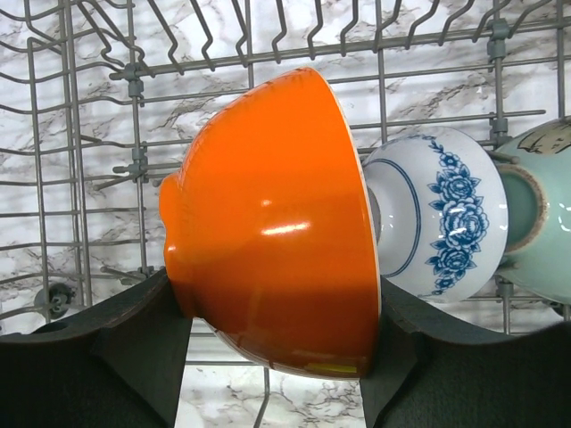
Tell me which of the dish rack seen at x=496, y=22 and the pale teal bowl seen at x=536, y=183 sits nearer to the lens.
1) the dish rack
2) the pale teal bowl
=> 2
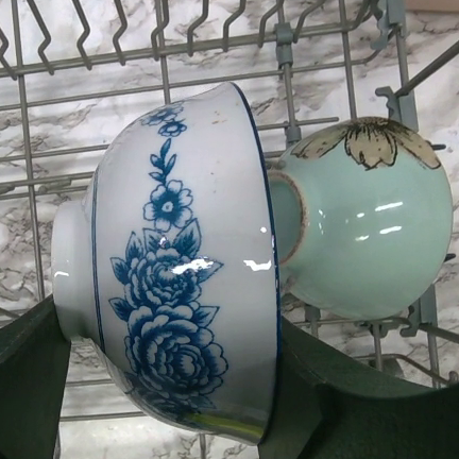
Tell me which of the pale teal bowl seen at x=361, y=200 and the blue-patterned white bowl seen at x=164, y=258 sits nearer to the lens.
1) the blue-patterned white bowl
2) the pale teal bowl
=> 1
